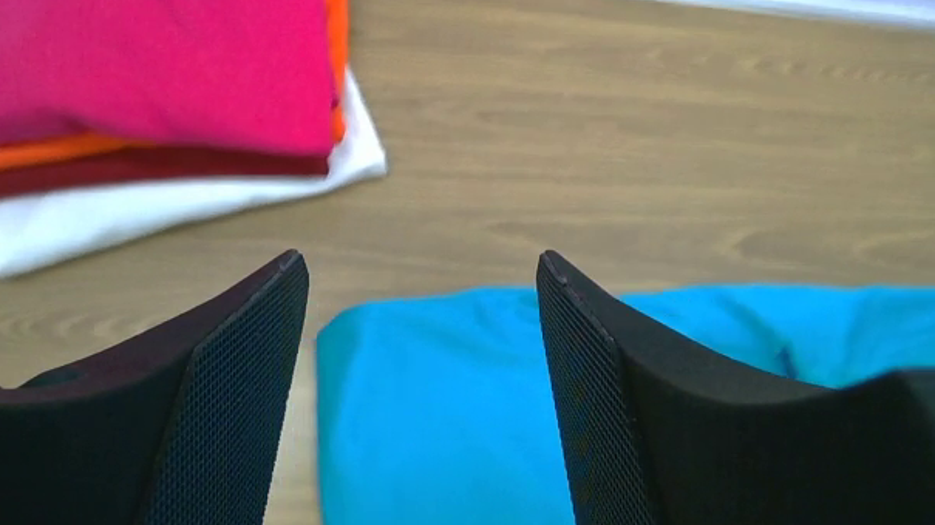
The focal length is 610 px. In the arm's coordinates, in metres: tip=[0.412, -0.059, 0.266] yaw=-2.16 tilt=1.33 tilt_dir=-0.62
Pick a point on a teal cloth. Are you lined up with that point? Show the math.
Teal cloth: at (442, 459)
Spot straight below the gripper: (379, 393)
Offset right in the image ≈ 0.039 m
Offset up in the image ≈ -0.037 m
Image right, in the arm's axes = (cos(yaw), sin(yaw)) = (cos(-2.16), sin(-2.16)) = (-0.556, -0.831)
Image up, in the arm's axes = (-sin(yaw), cos(yaw)) = (0.831, -0.556)
Move = offset right × image right + offset up × image up = 0.039 × (-0.556, -0.831) + (-0.037) × (0.831, -0.556) = (-0.052, -0.012) m
New position = tip + move = (0.412, -0.059) + (-0.052, -0.012) = (0.360, -0.071) m
Distance to move = √((-0.052)² + (-0.012)²) = 0.053 m
Lined up (within 0.02 m)? 0.053 ≥ 0.02, so no
